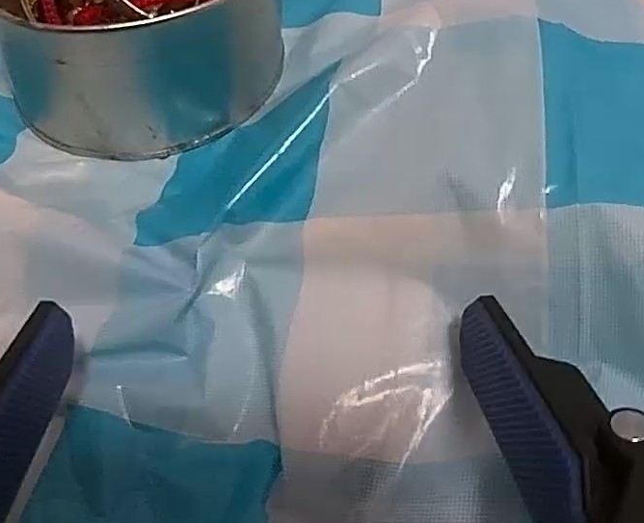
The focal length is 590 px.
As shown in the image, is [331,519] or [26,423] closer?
[26,423]

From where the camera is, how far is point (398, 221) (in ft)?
0.411

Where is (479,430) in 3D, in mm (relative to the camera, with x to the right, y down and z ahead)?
(32, 35, 114)

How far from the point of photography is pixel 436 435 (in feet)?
0.384

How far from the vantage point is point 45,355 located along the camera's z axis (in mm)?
101

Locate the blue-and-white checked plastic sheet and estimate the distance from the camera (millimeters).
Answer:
[601, 109], 125 millimeters

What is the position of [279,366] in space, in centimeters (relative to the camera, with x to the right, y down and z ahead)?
(-0.9, 2.4, 13.2)

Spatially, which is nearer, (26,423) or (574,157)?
(26,423)

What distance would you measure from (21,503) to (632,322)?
13.5 cm

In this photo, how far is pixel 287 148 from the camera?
5.78 inches

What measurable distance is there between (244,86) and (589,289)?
0.113 meters

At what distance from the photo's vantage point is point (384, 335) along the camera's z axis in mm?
123

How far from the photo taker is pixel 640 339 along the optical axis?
10.7 centimetres

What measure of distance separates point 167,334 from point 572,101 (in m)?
0.109

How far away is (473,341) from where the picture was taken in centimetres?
11.1

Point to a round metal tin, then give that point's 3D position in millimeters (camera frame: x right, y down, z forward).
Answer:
[133, 31], at (-46, -56, 133)

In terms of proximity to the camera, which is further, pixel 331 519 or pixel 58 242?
pixel 58 242

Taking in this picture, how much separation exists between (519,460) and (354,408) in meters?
0.042

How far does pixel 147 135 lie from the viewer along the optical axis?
0.537ft
